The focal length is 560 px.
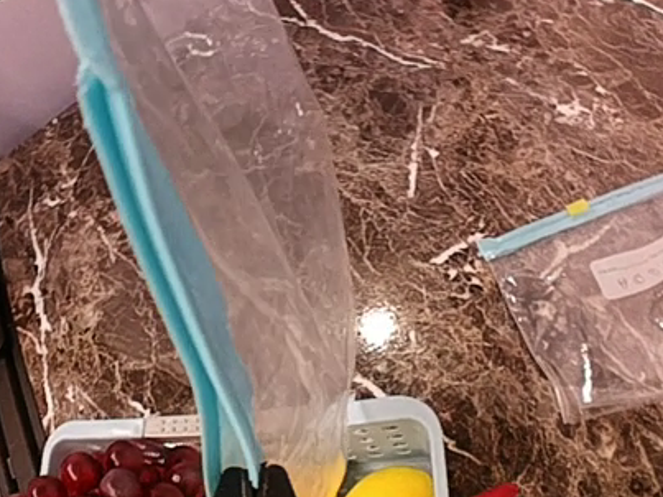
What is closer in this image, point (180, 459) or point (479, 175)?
point (180, 459)

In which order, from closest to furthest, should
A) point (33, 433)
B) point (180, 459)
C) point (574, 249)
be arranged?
point (180, 459) < point (574, 249) < point (33, 433)

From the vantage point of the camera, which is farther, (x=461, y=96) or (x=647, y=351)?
(x=461, y=96)

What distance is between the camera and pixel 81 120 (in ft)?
1.807

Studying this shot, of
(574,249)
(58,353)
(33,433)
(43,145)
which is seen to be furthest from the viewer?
(43,145)

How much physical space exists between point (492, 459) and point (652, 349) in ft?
0.365

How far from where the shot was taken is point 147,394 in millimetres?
367

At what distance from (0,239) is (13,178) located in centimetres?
8.2

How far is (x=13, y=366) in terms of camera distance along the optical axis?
16.11 inches

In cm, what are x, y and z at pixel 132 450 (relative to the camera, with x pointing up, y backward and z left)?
(-9.9, -24.8, 9.3)

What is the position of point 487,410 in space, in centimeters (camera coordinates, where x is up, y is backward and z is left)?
(-9.3, -30.9, -9.1)

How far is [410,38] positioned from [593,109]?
176 millimetres

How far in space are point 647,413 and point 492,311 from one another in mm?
115

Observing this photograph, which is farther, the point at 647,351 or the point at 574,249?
the point at 574,249

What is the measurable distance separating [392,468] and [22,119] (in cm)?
58.4

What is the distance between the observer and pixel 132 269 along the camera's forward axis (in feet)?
1.405

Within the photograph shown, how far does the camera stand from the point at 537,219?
357 mm

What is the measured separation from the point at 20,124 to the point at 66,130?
4.15 inches

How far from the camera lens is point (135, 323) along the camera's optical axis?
0.400 metres

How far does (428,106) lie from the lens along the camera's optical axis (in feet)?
1.416

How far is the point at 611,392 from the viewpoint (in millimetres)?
290

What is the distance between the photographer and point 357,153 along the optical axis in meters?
0.427

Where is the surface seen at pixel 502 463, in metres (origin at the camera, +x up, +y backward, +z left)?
(-0.119, -0.291, -0.097)
